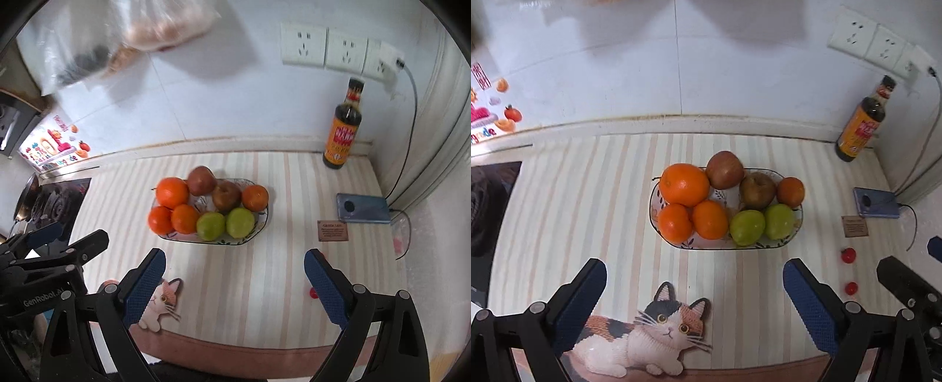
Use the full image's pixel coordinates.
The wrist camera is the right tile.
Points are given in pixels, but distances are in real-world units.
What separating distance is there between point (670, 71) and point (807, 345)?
553 millimetres

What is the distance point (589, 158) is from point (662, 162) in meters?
0.176

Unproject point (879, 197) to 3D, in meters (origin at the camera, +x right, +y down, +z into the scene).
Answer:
(0.436, 0.013, 0.438)

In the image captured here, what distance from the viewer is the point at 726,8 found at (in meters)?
0.258

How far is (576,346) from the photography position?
27.2 cm

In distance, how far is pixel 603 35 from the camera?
0.282 m

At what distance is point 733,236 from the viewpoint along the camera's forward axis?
13.70 inches

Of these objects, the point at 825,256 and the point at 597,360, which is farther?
the point at 825,256

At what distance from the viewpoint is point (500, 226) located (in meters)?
0.362

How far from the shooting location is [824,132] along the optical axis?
19.38 inches

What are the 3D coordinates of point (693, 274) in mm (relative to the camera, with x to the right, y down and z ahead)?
(-21, 139, 356)

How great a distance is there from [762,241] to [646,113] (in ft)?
1.168

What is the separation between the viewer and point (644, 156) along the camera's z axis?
46.7 centimetres

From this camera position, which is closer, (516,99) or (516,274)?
(516,274)

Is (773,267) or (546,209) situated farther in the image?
(546,209)

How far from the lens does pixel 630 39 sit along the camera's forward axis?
298 mm

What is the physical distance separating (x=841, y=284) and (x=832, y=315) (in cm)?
37.9
